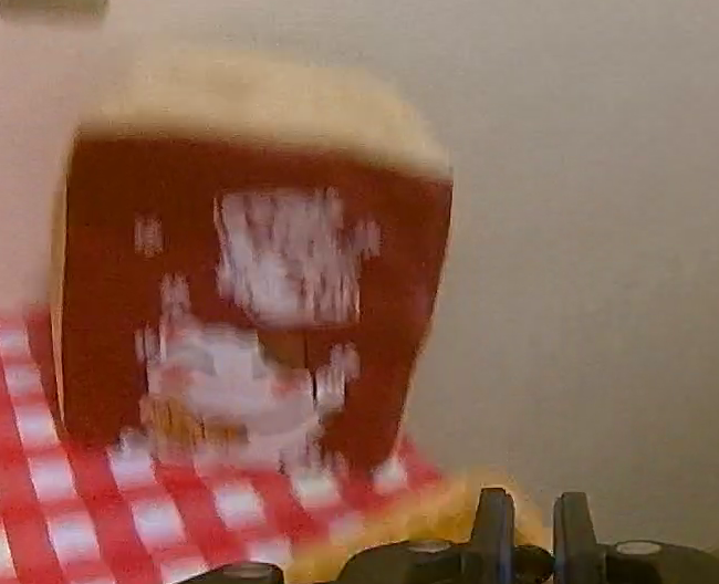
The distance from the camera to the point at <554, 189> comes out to 0.860 meters.
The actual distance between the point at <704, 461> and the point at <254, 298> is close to 1.097 meters.
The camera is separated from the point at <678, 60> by 0.850 meters.
